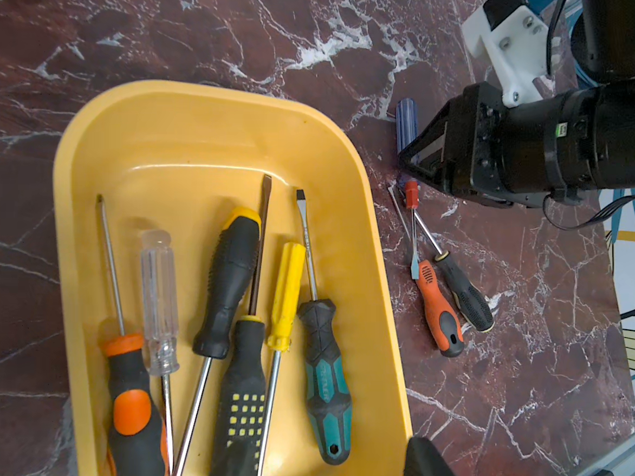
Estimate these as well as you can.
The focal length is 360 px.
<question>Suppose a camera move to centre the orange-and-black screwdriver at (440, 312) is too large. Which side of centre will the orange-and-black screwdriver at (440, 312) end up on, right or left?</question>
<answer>Left</answer>
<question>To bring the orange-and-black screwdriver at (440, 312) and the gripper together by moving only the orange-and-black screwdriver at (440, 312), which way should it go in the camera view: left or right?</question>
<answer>Left</answer>
